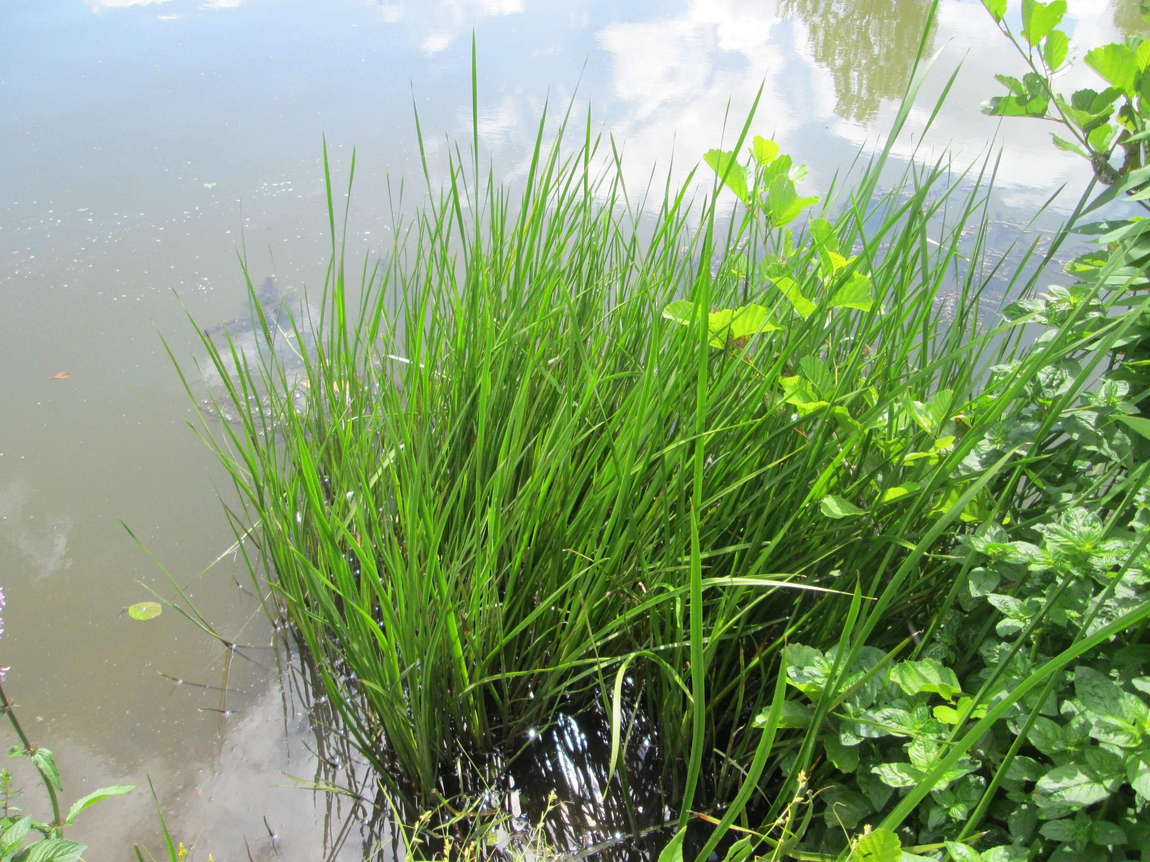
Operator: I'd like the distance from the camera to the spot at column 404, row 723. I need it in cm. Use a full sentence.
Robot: The spot at column 404, row 723 appears at a camera distance of 98.2 centimetres.
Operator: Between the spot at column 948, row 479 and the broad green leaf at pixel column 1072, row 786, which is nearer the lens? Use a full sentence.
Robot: Between the broad green leaf at pixel column 1072, row 786 and the spot at column 948, row 479, the lens is nearest to the broad green leaf at pixel column 1072, row 786.
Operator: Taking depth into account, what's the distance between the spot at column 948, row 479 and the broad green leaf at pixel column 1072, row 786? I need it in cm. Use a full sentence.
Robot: The real-world distance between the spot at column 948, row 479 and the broad green leaf at pixel column 1072, row 786 is approximately 29.0 centimetres.
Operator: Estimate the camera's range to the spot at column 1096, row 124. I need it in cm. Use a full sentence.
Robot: The camera sees the spot at column 1096, row 124 at a depth of 82.8 centimetres.
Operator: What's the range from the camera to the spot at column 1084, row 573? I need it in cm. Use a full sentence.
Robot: The spot at column 1084, row 573 is at a depth of 75.3 centimetres.
